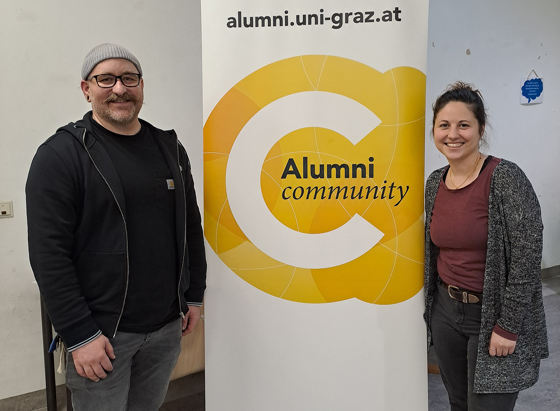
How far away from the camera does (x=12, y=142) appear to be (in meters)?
2.03

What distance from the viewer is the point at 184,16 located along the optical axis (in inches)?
94.6

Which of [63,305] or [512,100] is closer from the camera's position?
[63,305]

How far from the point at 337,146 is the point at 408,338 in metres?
0.85

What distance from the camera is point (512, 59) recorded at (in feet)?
11.0

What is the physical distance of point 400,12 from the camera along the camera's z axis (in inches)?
61.9

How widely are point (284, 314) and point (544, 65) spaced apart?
340 centimetres

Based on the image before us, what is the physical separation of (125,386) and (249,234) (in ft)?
2.38

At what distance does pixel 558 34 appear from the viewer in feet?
11.7

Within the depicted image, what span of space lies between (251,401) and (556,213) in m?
3.63

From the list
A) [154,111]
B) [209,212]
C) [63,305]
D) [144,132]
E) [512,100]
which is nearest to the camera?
[63,305]

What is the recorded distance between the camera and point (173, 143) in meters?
1.55

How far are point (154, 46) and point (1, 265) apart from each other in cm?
145

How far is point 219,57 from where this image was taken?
1.66 meters

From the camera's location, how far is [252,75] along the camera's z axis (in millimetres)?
1656

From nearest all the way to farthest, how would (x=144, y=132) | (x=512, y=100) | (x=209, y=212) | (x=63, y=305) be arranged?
(x=63, y=305), (x=144, y=132), (x=209, y=212), (x=512, y=100)

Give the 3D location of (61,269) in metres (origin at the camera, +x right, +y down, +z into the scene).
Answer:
(-0.66, 0.19, 1.21)

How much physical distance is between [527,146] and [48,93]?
12.3 ft

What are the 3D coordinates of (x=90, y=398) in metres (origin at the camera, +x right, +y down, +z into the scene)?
(-0.63, 0.64, 1.32)

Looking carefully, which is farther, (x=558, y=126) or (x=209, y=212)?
(x=558, y=126)

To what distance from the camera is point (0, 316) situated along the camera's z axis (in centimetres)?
209

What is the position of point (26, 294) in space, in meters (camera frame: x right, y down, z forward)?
(-1.35, 0.48, 2.14)
